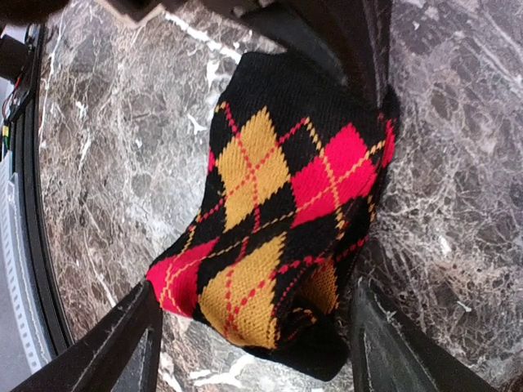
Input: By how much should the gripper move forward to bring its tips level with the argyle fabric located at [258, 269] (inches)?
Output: Roughly 0.2 in.
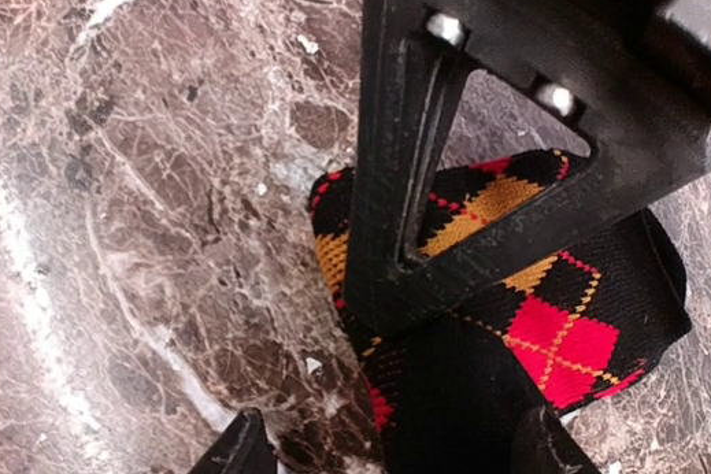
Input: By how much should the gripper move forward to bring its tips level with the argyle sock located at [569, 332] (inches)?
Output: Roughly 2.0 in.
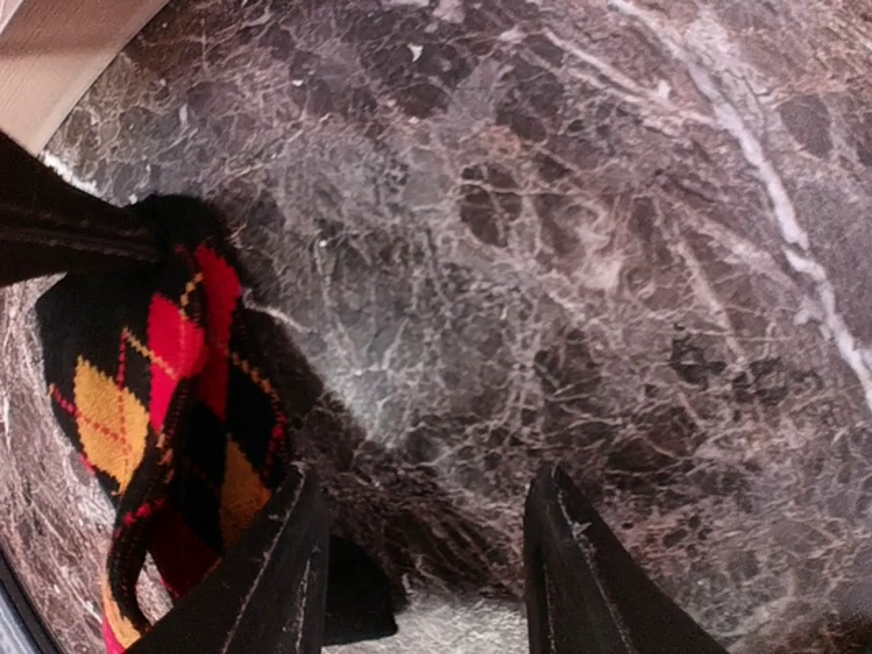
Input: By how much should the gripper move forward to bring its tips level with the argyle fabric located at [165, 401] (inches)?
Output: Roughly 1.2 in.
